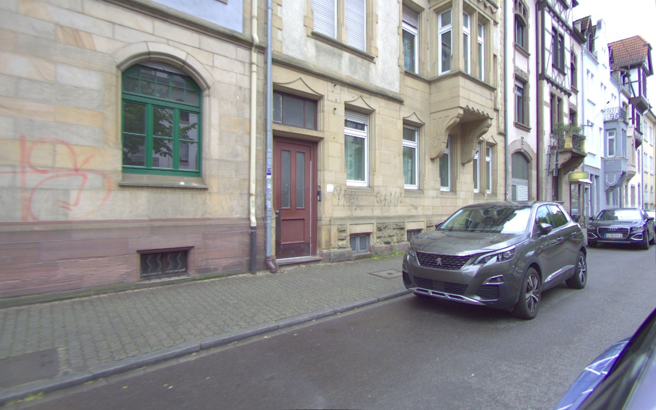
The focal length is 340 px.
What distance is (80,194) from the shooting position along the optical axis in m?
5.16

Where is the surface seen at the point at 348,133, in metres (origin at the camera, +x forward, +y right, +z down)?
(9.10, 0.66, -1.73)

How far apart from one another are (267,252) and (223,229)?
3.36ft

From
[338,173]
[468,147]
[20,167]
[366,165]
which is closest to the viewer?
[20,167]

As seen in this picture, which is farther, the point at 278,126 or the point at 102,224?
the point at 278,126

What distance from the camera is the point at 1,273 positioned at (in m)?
4.54

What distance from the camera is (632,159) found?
30.8 metres

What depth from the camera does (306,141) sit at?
8.21m

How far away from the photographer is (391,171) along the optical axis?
9819mm

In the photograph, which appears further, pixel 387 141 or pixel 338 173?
pixel 387 141

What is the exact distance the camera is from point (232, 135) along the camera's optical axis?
265 inches

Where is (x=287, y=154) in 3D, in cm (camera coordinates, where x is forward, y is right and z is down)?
(791, -83, -105)

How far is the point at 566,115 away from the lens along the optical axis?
63.1ft

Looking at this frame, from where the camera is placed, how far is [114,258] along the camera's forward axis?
5.37 m

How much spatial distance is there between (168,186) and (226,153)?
1251 mm

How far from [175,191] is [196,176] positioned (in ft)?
1.90

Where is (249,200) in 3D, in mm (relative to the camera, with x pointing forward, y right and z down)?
(6927, -1502, -21)

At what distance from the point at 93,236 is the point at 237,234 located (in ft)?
7.83

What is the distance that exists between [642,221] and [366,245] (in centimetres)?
1089

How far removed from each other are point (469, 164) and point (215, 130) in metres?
9.84

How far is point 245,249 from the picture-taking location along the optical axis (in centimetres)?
683

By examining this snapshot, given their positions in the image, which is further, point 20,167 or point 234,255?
point 234,255

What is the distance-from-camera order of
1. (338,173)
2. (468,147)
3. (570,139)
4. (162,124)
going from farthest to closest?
(570,139)
(468,147)
(162,124)
(338,173)
